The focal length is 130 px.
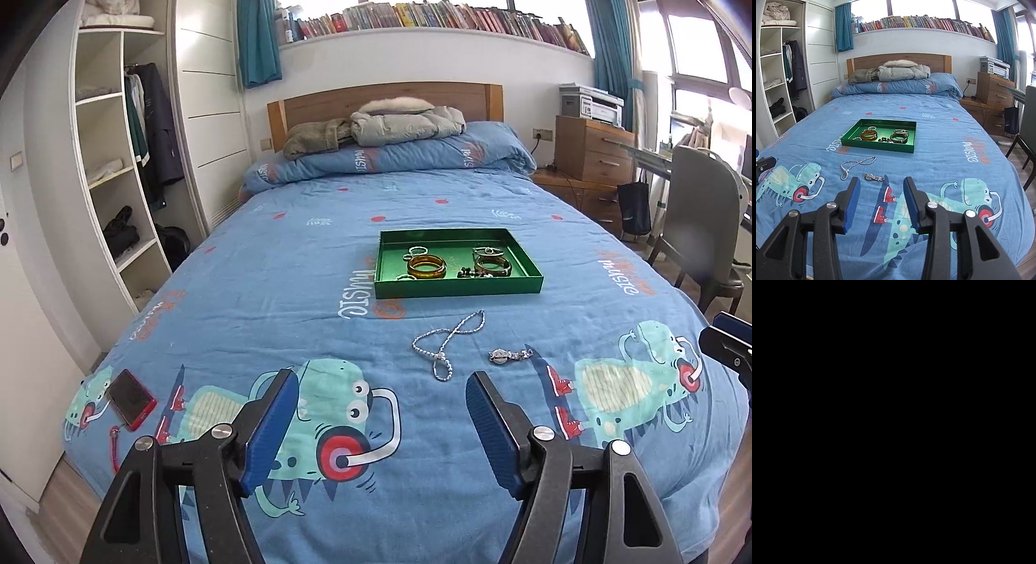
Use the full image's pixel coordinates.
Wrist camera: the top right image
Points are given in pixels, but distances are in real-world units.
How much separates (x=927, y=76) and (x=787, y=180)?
157.5cm

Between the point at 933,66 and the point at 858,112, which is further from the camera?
the point at 933,66

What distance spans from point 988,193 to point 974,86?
1.95m

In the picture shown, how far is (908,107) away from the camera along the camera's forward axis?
3.227ft

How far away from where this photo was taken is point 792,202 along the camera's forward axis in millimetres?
280

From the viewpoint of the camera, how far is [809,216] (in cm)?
6.0

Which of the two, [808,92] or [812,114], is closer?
[812,114]

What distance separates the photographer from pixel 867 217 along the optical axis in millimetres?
272

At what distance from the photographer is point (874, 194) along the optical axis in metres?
0.33

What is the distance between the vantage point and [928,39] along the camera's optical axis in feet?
4.78

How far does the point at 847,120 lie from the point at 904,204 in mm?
639

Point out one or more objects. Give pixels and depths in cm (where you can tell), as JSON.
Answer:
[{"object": "dark bangle", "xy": [899, 138]}, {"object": "amber bangle", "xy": [869, 135]}, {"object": "silver bead necklace", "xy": [856, 164]}, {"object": "green tray", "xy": [877, 147], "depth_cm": 50.0}, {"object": "small silver watch", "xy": [874, 177], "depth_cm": 37.7}]

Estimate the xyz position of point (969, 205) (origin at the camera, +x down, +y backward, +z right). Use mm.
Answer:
(170, -282, 200)

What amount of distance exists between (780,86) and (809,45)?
2.171 feet

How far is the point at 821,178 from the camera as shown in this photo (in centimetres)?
37.3

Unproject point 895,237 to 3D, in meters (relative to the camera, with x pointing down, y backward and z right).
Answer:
(0.212, -0.232, 0.006)

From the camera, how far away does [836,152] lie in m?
0.49
